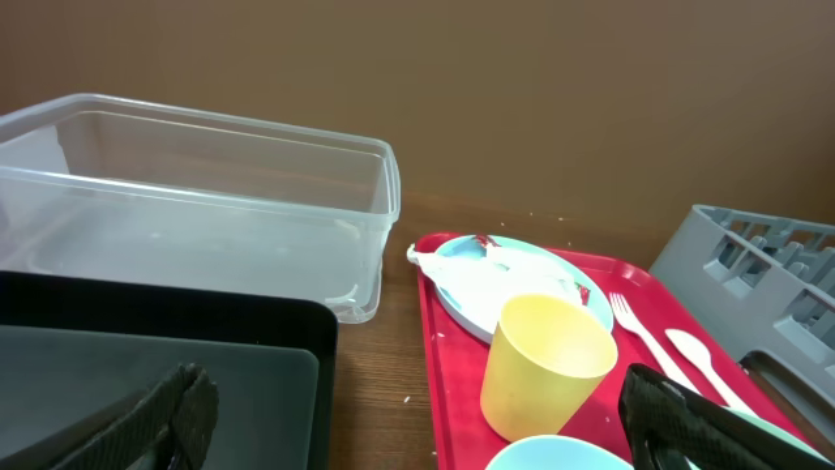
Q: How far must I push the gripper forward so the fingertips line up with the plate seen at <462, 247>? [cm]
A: Around 35.1 cm to go.
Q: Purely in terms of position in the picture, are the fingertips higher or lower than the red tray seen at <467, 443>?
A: The fingertips are higher in the picture.
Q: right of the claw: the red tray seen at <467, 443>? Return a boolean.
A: True
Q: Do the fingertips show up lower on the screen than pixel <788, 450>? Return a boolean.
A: False.
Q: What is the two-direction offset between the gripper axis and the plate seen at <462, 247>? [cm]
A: It's 4.9 cm right and 14.8 cm down.
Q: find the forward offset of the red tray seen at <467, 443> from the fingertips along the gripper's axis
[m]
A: That'd be 0.120 m.
